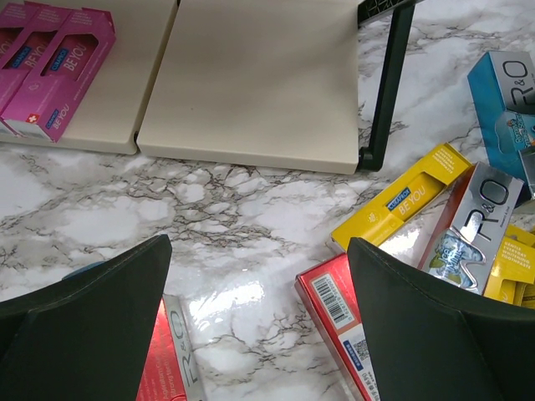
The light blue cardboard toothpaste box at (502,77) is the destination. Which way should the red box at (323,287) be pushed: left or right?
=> Right
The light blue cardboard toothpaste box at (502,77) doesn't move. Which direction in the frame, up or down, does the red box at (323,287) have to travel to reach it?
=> Up
